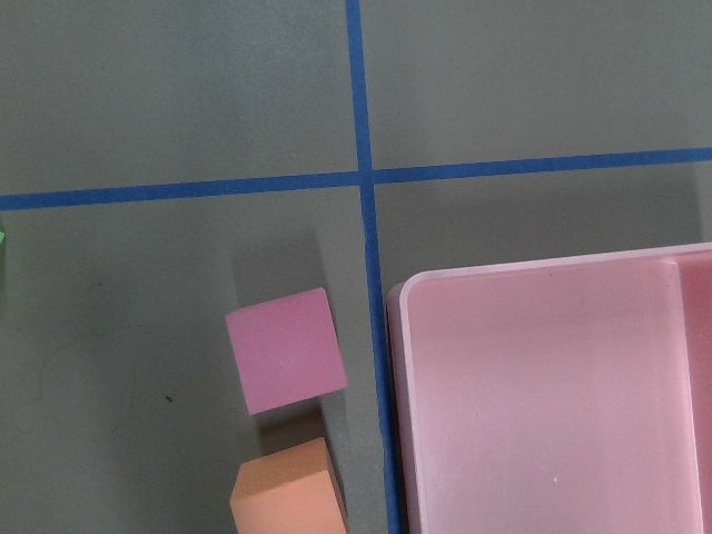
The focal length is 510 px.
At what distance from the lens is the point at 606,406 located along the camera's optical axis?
37.4 cm

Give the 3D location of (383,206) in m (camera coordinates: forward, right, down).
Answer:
(0.361, 0.019, -0.041)

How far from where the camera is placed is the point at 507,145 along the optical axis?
370mm

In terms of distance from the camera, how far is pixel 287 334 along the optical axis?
29.0 centimetres

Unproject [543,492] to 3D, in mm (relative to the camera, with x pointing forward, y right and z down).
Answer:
(368, 134, 163)

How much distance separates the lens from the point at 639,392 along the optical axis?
1.238 ft

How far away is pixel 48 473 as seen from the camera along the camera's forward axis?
0.340 meters

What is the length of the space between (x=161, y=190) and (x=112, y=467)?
0.620 ft

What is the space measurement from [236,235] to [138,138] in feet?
0.301

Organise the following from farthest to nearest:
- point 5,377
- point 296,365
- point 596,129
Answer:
point 596,129, point 5,377, point 296,365

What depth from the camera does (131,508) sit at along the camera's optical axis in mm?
345

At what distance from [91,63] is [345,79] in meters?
0.170

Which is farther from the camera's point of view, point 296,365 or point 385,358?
point 385,358

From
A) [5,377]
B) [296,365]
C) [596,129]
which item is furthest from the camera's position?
[596,129]

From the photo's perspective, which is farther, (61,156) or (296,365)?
(61,156)

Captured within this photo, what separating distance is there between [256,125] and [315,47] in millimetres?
68

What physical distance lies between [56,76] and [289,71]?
0.508ft

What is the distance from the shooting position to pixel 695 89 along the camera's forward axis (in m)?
0.385

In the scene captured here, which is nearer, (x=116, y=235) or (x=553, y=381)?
(x=116, y=235)

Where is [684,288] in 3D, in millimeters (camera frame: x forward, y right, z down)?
(379, 243, 17)

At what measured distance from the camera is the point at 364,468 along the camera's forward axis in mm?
360

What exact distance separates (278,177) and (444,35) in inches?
6.14

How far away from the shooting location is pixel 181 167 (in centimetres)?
34.8
